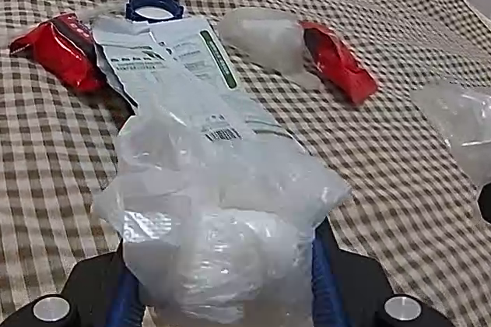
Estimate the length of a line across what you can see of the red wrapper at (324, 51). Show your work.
Real span ≈ 9.5 cm
Edge pixels: (300, 21), (365, 100)
Apparent span = sqrt((365 - 300)^2 + (100 - 21)^2) = 102 px
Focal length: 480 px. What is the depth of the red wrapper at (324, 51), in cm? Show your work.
Distance = focal length * real span / apparent span = 480 * 9.5 / 102 = 44.7 cm
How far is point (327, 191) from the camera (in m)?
0.111
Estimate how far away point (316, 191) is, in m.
0.111
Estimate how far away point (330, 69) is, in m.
0.428
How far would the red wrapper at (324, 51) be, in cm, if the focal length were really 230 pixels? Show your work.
Distance = focal length * real span / apparent span = 230 * 9.5 / 102 = 21.4 cm
